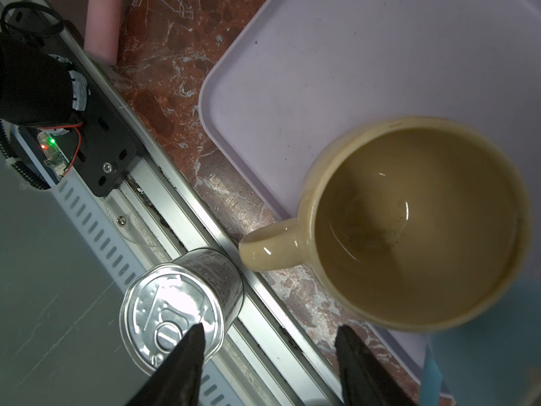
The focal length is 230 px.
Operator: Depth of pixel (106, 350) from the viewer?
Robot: About 244 millimetres.
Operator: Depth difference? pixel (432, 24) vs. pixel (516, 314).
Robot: About 65 millimetres.
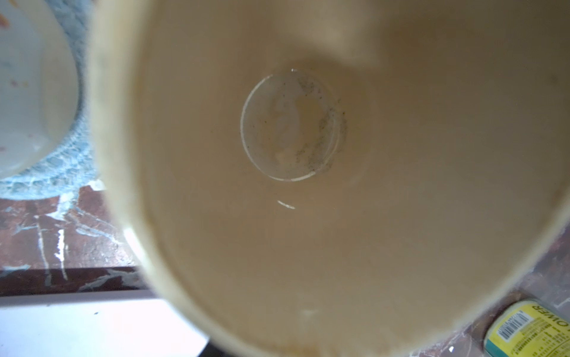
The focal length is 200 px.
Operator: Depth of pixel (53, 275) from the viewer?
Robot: About 121 millimetres.
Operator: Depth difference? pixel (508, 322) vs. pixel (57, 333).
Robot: About 74 millimetres.
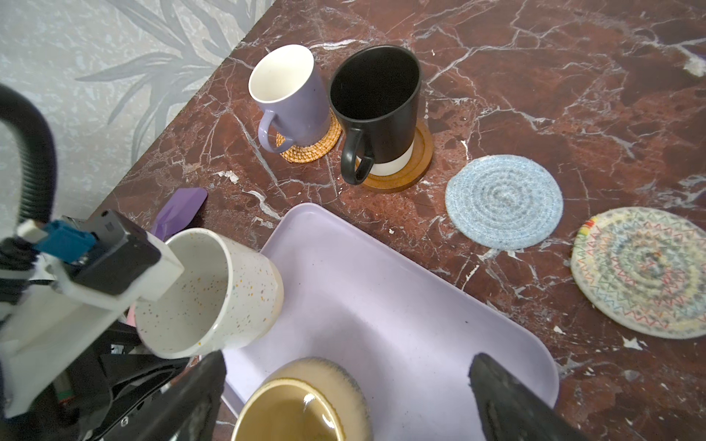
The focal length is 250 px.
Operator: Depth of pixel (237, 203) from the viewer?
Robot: About 371 millimetres.
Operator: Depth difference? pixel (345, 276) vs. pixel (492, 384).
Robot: About 206 millimetres.
